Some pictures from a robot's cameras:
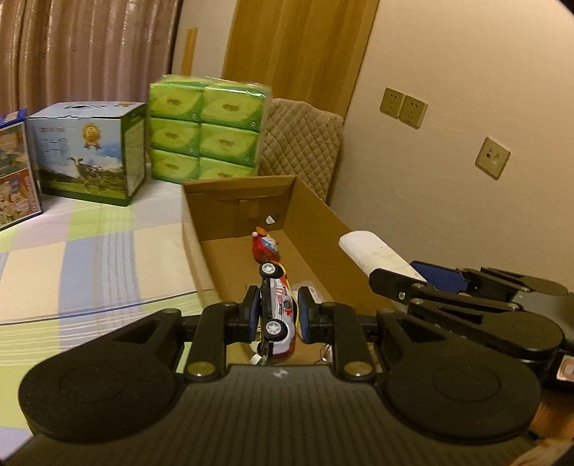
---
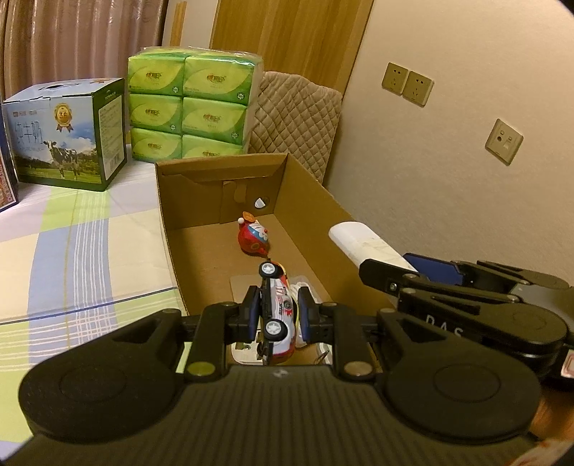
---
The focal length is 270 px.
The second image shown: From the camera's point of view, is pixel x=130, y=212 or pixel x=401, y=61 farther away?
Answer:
pixel x=401, y=61
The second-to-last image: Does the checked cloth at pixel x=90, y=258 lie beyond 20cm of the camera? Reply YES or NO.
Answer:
YES
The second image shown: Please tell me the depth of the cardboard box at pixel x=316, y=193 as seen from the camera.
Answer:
37.3cm
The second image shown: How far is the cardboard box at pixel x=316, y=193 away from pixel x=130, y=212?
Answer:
32.1cm
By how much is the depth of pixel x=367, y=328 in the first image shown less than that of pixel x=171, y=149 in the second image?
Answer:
42.5cm
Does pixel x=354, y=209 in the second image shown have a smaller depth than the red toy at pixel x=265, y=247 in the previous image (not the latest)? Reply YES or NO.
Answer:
NO
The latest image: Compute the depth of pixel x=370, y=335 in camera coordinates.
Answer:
9.1cm
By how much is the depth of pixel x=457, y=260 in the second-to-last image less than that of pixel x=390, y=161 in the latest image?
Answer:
10.9cm
